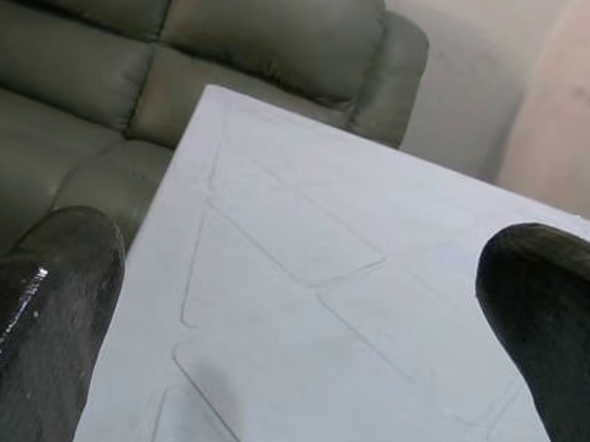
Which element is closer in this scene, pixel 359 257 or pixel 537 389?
pixel 537 389

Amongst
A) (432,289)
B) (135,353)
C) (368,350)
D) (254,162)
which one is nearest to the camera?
(135,353)

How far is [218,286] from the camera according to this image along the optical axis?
297 mm

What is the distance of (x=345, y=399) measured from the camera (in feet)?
0.835

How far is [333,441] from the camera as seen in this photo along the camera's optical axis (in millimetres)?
228

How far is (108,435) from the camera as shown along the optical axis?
18.7cm

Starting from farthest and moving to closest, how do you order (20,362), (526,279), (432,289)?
(432,289)
(526,279)
(20,362)

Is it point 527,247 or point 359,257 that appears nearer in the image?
point 527,247

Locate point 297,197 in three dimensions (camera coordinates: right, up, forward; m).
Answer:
(0.003, 0.020, 0.466)

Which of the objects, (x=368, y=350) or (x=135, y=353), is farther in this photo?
(x=368, y=350)

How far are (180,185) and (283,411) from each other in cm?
20.4

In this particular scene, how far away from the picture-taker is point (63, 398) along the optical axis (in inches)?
2.99

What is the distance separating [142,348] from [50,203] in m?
0.750

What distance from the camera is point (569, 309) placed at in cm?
8.0

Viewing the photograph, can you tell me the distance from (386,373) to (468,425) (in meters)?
0.042

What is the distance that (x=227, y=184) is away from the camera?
43.3 centimetres

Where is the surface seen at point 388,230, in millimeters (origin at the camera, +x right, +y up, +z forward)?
(76, -7, 478)

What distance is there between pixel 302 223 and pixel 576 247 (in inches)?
13.32

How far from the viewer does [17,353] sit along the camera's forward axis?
0.061 m

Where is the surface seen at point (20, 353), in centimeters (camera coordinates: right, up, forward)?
(-2.9, -1.4, 6.2)

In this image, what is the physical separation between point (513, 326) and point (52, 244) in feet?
0.233

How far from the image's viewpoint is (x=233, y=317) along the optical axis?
276mm
